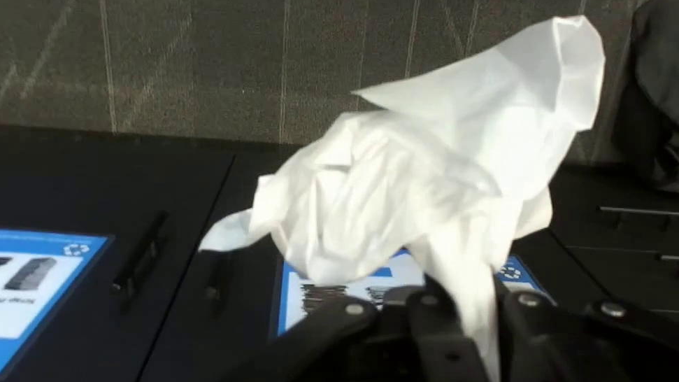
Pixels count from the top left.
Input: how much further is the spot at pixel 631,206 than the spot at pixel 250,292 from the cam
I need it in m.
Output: ~0.329 meters
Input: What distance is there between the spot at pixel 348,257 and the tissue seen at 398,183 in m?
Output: ~0.024 meters
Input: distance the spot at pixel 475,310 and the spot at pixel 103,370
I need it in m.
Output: ~0.351 meters
